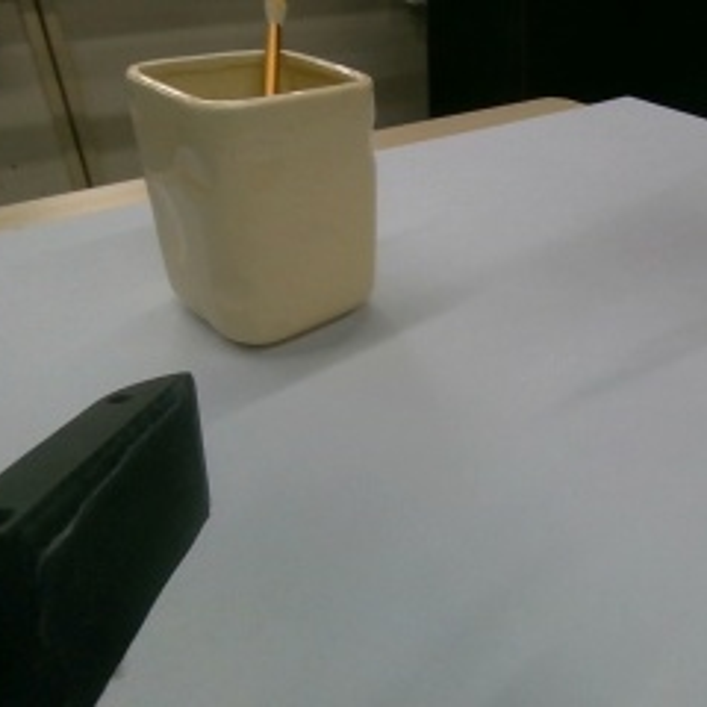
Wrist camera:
- the cup grip opening: 9.6 cm
- the cup end-to-end length: 13.6 cm
